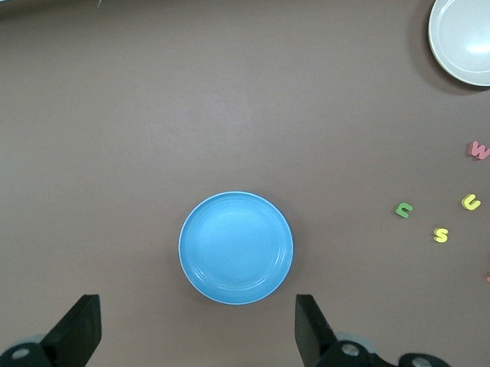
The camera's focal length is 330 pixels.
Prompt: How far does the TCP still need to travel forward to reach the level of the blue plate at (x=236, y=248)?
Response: 41.4 cm

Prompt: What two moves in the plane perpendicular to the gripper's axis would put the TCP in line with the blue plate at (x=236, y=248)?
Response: right by 3.9 cm, then down by 10.1 cm

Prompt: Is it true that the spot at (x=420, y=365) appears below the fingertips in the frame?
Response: yes

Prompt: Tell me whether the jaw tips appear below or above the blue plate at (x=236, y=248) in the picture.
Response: below

